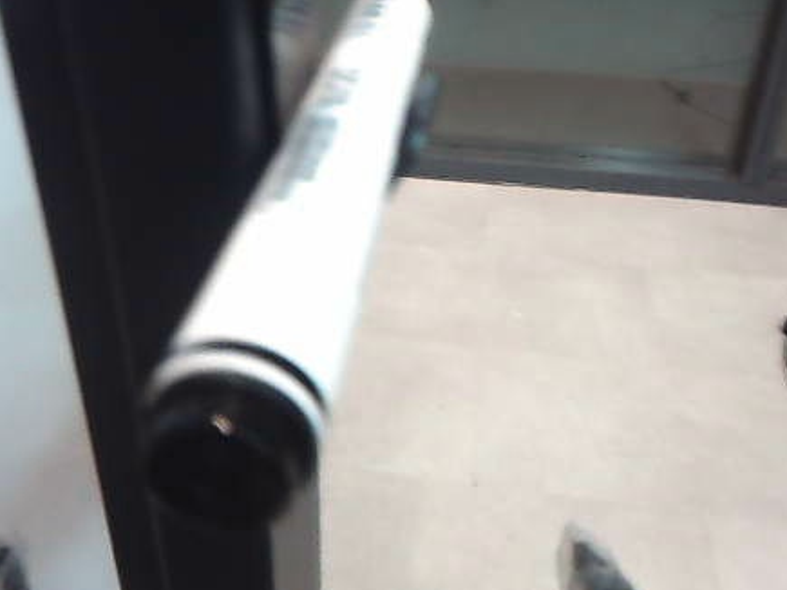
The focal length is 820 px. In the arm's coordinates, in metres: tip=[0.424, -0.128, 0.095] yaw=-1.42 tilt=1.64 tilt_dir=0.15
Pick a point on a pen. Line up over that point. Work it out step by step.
Pen: at (299, 216)
Where the gripper would land: (295, 558)
Offset right in the image ≈ 0.000 m
Offset up in the image ≈ 0.008 m
Image right, in the arm's axes = (cos(yaw), sin(yaw)) = (cos(-1.42), sin(-1.42)) = (0.150, -0.989)
Image up, in the arm's axes = (-sin(yaw), cos(yaw)) = (0.989, 0.150)
Move = offset right × image right + offset up × image up = 0.000 × (0.150, -0.989) + 0.008 × (0.989, 0.150) = (0.008, 0.001) m
Goal = tip + move = (0.424, -0.128) + (0.008, 0.001) = (0.432, -0.127) m
Length of the move = √(0.008² + 0.001²) = 0.008 m
Lined up already (within 0.02 m)? 0.008 < 0.02, so yes
